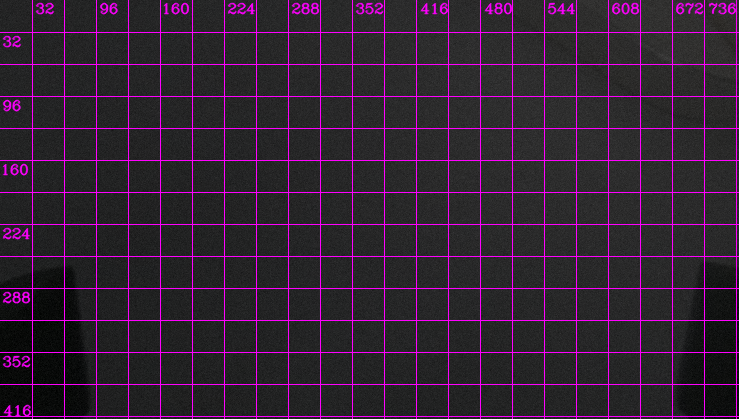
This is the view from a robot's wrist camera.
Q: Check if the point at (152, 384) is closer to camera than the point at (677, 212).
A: Yes
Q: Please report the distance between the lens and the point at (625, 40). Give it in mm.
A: 180
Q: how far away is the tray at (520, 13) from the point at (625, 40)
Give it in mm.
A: 36
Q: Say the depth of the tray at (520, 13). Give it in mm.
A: 206
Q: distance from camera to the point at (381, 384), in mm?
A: 129
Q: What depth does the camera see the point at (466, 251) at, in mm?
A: 152
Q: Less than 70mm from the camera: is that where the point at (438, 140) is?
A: No
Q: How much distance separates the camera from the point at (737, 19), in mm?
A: 222
